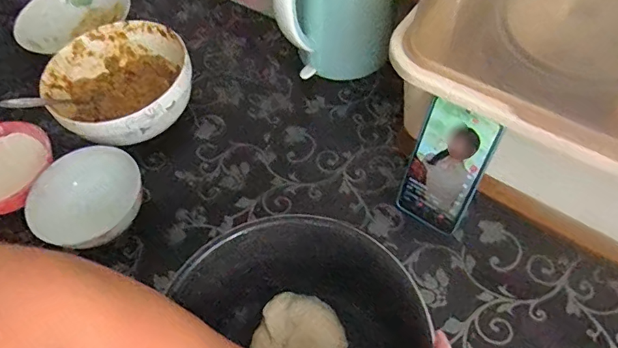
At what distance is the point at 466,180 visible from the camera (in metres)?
0.528

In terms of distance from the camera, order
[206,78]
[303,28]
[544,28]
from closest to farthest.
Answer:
[544,28]
[303,28]
[206,78]

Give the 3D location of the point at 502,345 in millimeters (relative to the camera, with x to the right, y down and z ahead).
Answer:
(214, 190, 509)

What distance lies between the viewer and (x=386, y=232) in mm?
590

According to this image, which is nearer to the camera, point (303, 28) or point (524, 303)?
point (524, 303)

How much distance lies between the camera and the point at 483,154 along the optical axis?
50.2 centimetres

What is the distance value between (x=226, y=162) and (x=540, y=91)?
438mm

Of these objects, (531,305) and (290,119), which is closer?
(531,305)

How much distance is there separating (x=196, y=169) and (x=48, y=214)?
20.0 centimetres

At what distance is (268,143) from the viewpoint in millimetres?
697

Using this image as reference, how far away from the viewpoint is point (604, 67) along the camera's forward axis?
58.4 cm

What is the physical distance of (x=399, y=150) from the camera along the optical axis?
0.665 metres

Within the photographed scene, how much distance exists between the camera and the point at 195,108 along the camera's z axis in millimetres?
746

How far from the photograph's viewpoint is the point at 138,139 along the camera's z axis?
2.171 ft

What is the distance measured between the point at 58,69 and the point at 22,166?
15.9 cm

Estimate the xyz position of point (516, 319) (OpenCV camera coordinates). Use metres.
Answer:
(0.236, 0.165, 0.523)

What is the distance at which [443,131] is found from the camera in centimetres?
51.5

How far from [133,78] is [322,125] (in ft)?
1.048

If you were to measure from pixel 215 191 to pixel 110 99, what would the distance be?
24.4 cm

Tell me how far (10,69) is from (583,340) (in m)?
1.028

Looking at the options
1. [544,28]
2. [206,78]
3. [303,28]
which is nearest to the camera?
[544,28]

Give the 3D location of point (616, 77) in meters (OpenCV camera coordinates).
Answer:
(0.383, -0.120, 0.572)

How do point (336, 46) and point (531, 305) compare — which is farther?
point (336, 46)
